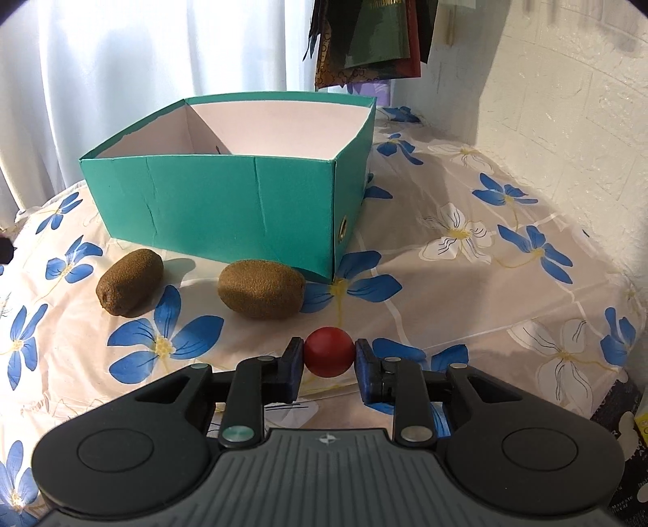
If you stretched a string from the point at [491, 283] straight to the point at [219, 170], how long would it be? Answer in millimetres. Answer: My estimate is 252 millimetres.
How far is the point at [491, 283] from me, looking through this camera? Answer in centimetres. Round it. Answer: About 25 centimetres.
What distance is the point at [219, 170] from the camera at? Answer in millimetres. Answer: Maybe 197 millimetres.
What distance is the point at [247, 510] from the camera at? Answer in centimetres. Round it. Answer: Close to 4 centimetres.
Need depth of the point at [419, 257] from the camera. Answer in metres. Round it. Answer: About 0.28 metres from the camera.
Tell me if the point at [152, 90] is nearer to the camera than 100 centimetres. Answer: yes
